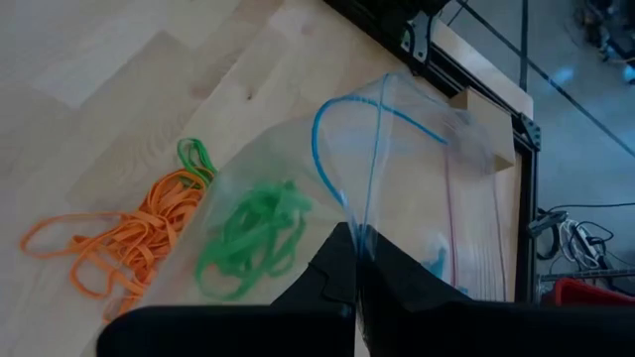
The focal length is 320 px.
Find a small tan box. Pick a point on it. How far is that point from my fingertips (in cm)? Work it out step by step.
Where the fingertips would meet: at (352, 233), depth ≈ 10.9 cm
Small tan box: at (490, 115), depth ≈ 53.2 cm
Ahead = object depth - fingertip depth = 53.2 - 10.9 = 42.3 cm
Right of the fingertips ≈ 27.1 cm
Down from the fingertips ≈ -12.4 cm
Distance = √(ahead² + right² + down²) = √(42.3² + 27.1² + (-12.4)²) = 51.7 cm
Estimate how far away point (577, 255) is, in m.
2.005
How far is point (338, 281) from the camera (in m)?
0.065
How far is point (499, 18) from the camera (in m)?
2.767
